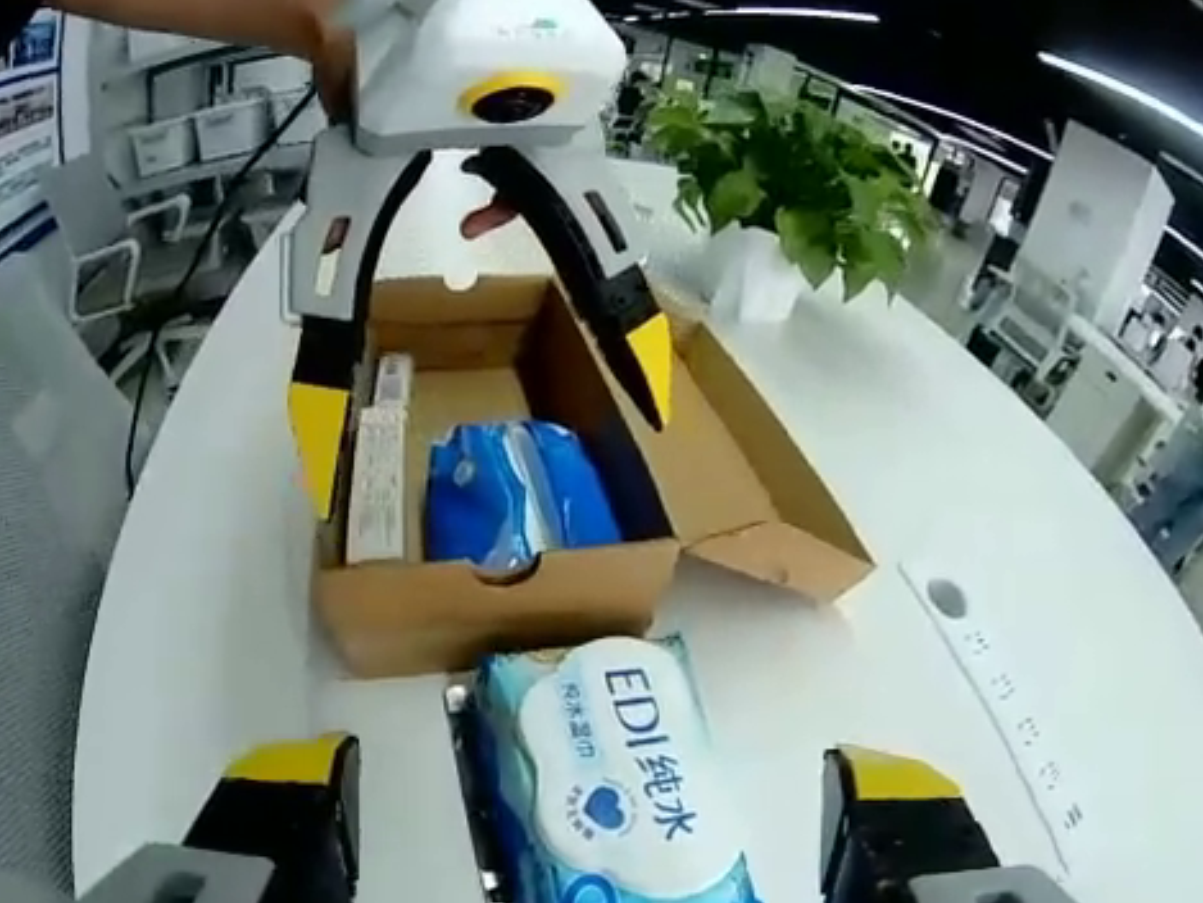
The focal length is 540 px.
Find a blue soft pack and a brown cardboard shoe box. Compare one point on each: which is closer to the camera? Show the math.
Blue soft pack: pixel (516, 491), depth ≈ 27.6 cm
Brown cardboard shoe box: pixel (722, 488), depth ≈ 36.5 cm
Comparison: 27.6 < 36.5
Closer to the camera: blue soft pack
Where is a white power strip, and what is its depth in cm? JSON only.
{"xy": [993, 675], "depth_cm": 30.8}
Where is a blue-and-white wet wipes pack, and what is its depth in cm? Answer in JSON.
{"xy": [619, 829], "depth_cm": 15.9}
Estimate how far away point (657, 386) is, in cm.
21.4
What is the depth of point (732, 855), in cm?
15.7
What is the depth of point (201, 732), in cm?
20.4
